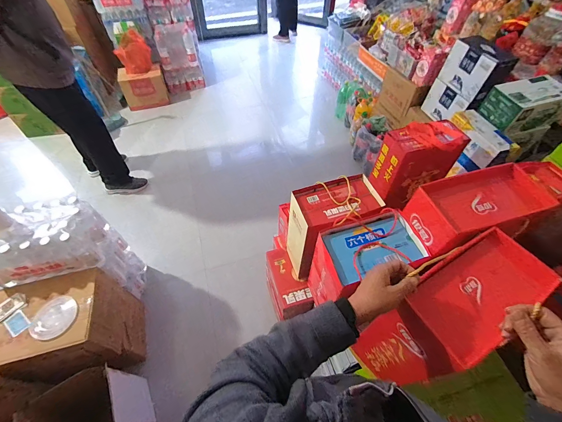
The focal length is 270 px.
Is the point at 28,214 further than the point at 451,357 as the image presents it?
Yes

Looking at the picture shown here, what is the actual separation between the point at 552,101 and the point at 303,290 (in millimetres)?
1267

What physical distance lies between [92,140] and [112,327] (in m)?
1.209

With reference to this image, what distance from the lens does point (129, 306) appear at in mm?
1260

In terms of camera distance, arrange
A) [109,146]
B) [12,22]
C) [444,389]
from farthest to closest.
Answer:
[109,146] > [12,22] > [444,389]

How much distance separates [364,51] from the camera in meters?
2.224

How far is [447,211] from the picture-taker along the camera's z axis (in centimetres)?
62.4

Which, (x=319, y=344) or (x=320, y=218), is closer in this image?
(x=319, y=344)

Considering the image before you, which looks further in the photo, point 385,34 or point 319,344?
point 385,34

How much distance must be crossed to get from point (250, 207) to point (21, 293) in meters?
1.237

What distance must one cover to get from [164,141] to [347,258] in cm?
235.4

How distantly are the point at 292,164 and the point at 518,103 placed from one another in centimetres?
128.7

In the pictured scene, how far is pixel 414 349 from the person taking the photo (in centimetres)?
50.0

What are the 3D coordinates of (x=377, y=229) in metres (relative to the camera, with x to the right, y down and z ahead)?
(0.246, 0.047, 0.690)

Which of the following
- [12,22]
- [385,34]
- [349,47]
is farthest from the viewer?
[349,47]

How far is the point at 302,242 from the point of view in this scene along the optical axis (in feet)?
3.157

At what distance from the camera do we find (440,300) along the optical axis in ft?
1.580

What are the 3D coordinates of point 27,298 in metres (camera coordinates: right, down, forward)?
(-0.933, 0.322, 0.988)

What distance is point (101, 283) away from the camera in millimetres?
1080

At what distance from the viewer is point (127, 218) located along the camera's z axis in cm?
193.5

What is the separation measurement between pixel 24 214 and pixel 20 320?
37.7 cm

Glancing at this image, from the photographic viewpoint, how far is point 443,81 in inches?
62.66

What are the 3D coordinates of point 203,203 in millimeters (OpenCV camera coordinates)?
(-543, -52, 1880)
